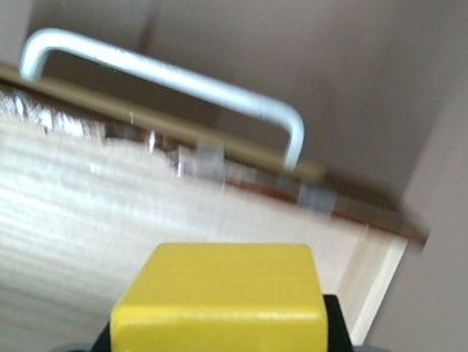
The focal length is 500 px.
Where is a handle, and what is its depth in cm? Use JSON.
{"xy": [210, 88], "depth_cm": 29.5}
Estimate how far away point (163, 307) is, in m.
0.114
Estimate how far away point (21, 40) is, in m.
0.423
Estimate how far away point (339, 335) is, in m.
0.128
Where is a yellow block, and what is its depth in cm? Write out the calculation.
Pixel: (219, 325)
Edge pixels: (113, 345), (326, 345)
Span in the image = 326 - 113 = 213 px
Physical span ≈ 4.9 cm
Depth = focal length · physical span / span in the image = 500 · 4.9 / 213 = 11.5 cm
